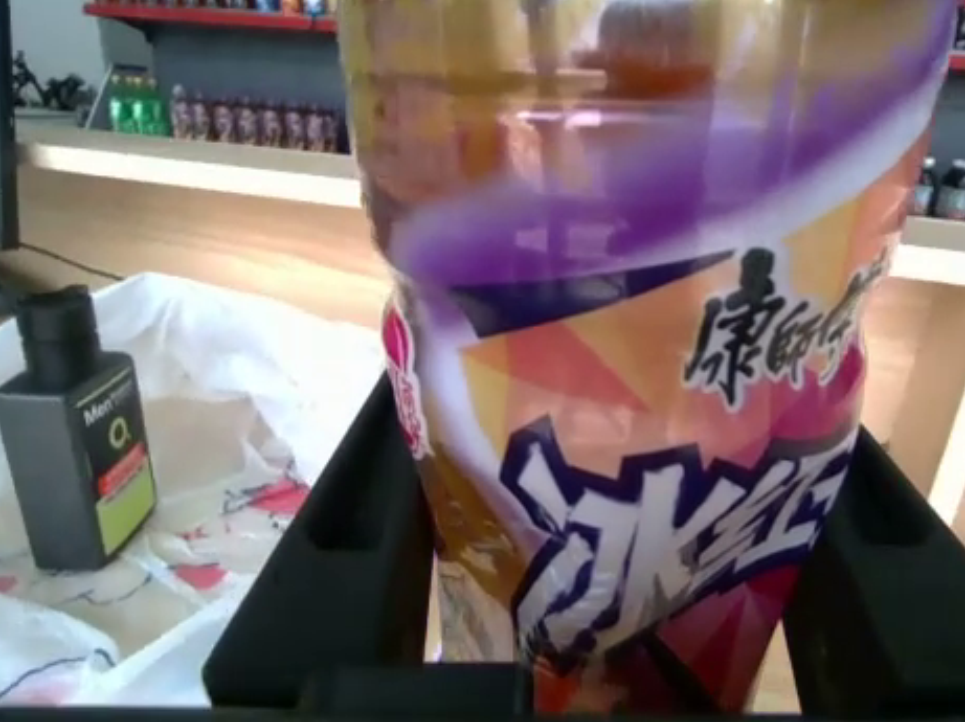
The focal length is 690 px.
Taking its longest dimension, the bottle at [70, 402] measures about 0.138m.
